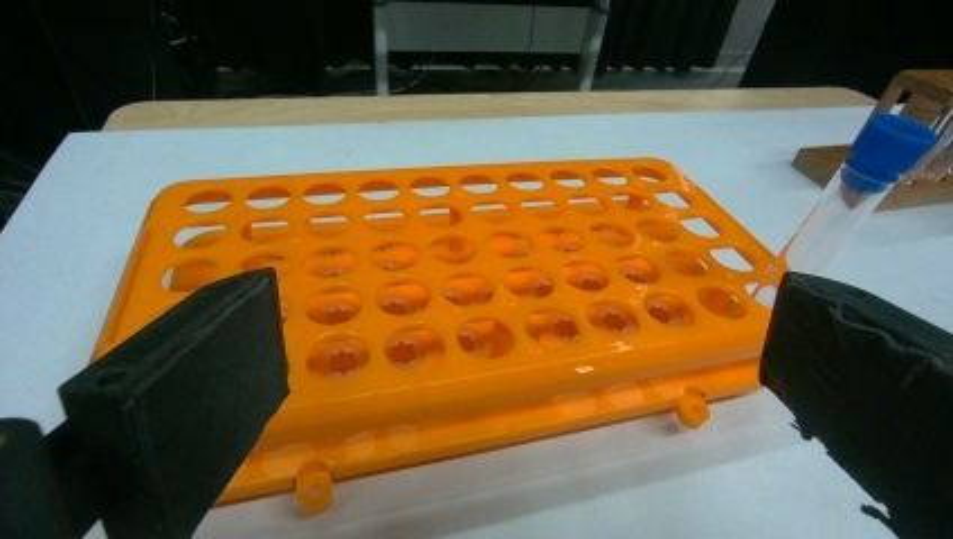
**Question:** For the orange rack at (518, 306), the stationary target, which direction must the blue cap at (895, 140) be moved horizontally in the image?
A) right B) left
**Answer:** B

**Question:** Vertical direction only, in the image: which way is the orange rack at (518, 306) from the blue cap at (895, 140), up or down?
A) down B) up
**Answer:** A

**Question:** Is the blue cap at (895, 140) too wide for the robot's fingers, which open to 4 centimetres?
A) No B) Yes
**Answer:** A

